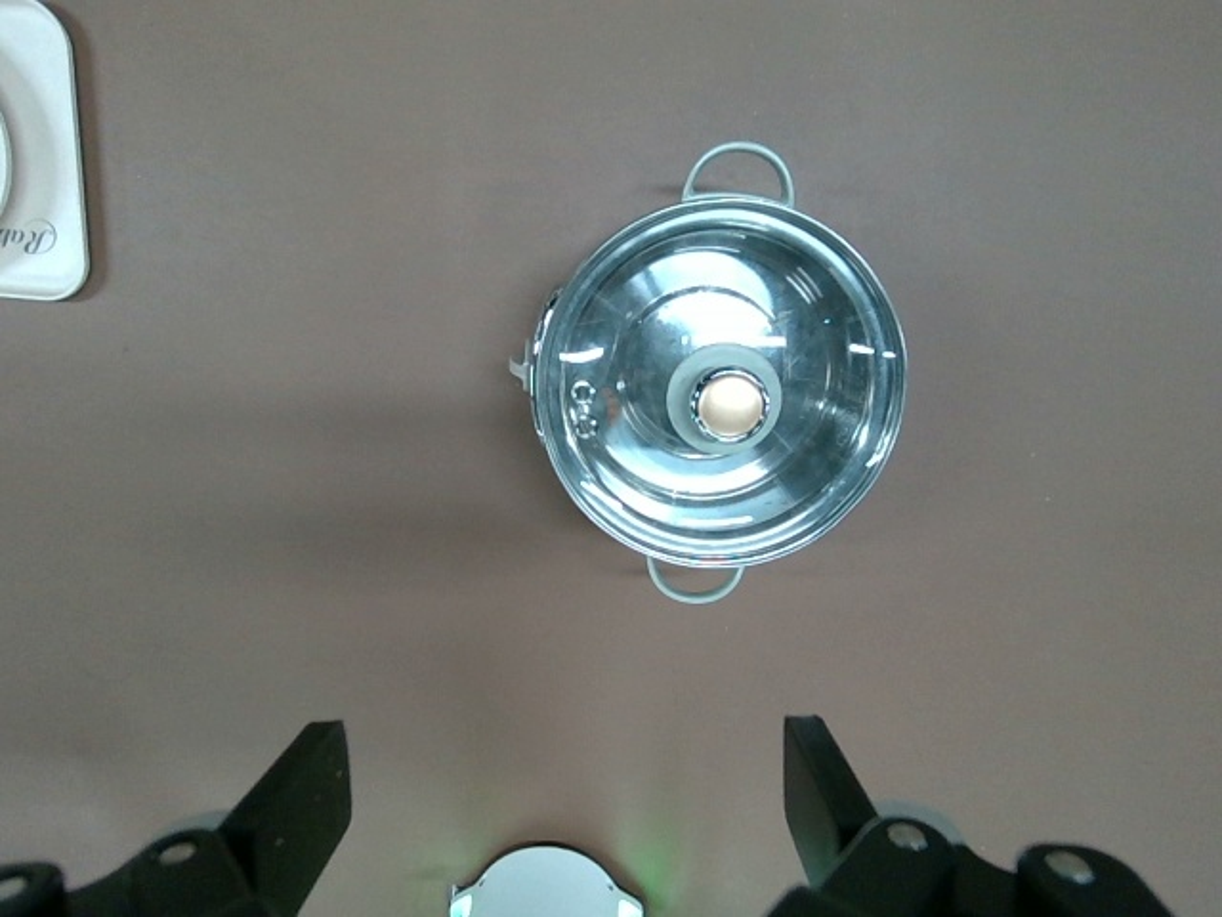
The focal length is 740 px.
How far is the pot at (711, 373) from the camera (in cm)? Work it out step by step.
Actual span ≈ 24.3 cm
Edge pixels: (580, 508), (861, 258)
Apparent span = √((861 - 580)² + (508 - 258)²) = 376 px
Depth = focal length × actual span / apparent span = 740 × 24.3 / 376 = 47.8 cm
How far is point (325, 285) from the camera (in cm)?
59.6
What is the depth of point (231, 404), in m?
0.618
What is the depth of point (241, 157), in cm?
57.4
